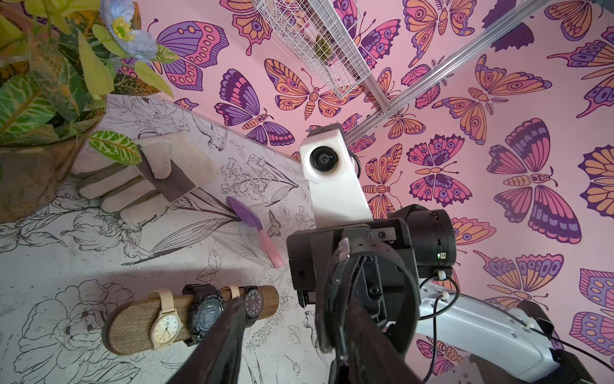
Which one's further back, the surface at x=62, y=132 or the surface at x=118, y=230?
surface at x=118, y=230
Is the surface at x=330, y=163 more remote from the camera than the surface at x=449, y=356? (Y/N)
N
How far is the surface at x=330, y=163 away from the surface at x=62, y=132? (Unit: centimeters)
22.4
What's the distance to the surface at x=206, y=90 from the camera position? (Unit: centimeters)
59.1
Tell me the distance from the viewpoint to the surface at x=241, y=195. (Unit: centimeters)
58.7
is the surface at x=171, y=336 closer than 20 centimeters to the camera
(Y/N)
N
Can you estimate how far the surface at x=449, y=356 is from the surface at x=241, y=195? (Unit: centimeters)
76.8
